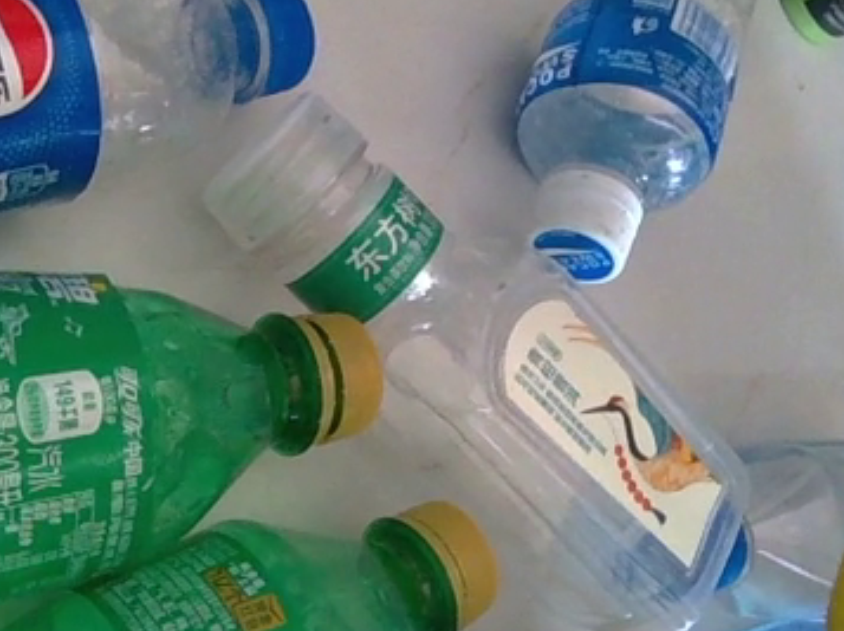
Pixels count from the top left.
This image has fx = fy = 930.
Swinging the camera to the left, is the blue-labelled bottle at (625, 98) lost from view later or earlier than the middle of the current shot?
[1] earlier
[2] later
[1]
If the green bottle at (22, 433) were pushed sideways until it fit snugly against the blue-labelled bottle at (625, 98), which way would it travel in the photo, left or right?
[1] right
[2] left
[1]
If the picture were mirrored top-to-bottom, would the green bottle at (22, 433) then sit nearer the top edge than the blue-labelled bottle at (625, 98)?
[1] yes
[2] no
[1]
